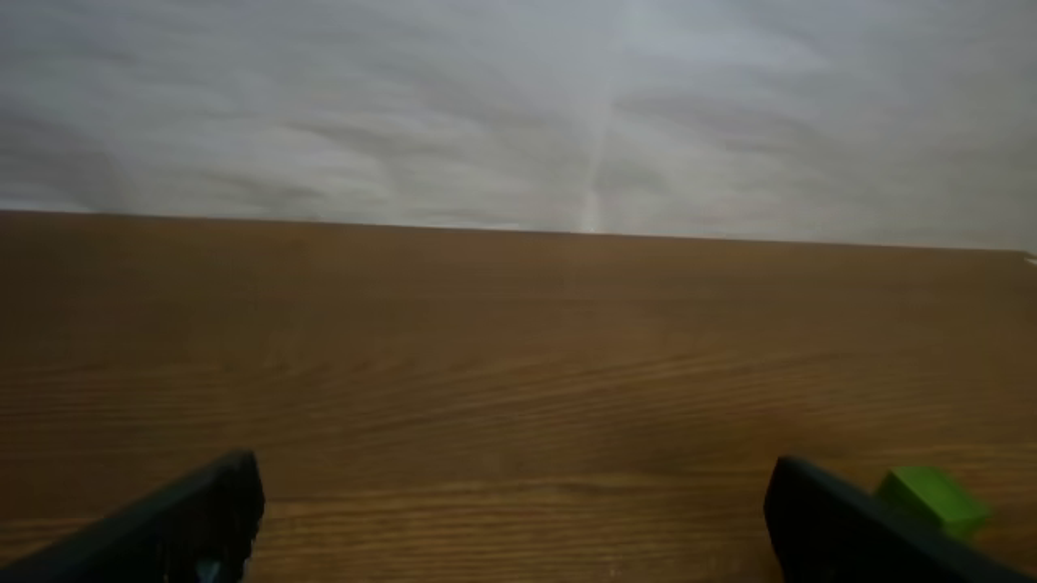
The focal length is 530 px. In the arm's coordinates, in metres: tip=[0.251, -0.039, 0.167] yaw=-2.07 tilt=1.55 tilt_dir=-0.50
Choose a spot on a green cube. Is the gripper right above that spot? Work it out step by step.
Green cube: pixel (919, 491)
Going straight down, the gripper lands: below the image
Offset right in the image ≈ 0.247 m
Offset up in the image ≈ 0.159 m
Image right, in the arm's axes = (cos(yaw), sin(yaw)) = (cos(-2.07), sin(-2.07)) = (-0.479, -0.878)
Image up, in the arm's axes = (-sin(yaw), cos(yaw)) = (0.878, -0.479)
Move = offset right × image right + offset up × image up = 0.247 × (-0.479, -0.878) + 0.159 × (0.878, -0.479) = (0.021, -0.293) m
Goal = tip + move = (0.251, -0.039) + (0.021, -0.293) = (0.272, -0.332) m
Distance to move = √(0.021² + (-0.293)²) = 0.294 m
Lined up (within 0.02 m)? 0.294 ≥ 0.02, so no
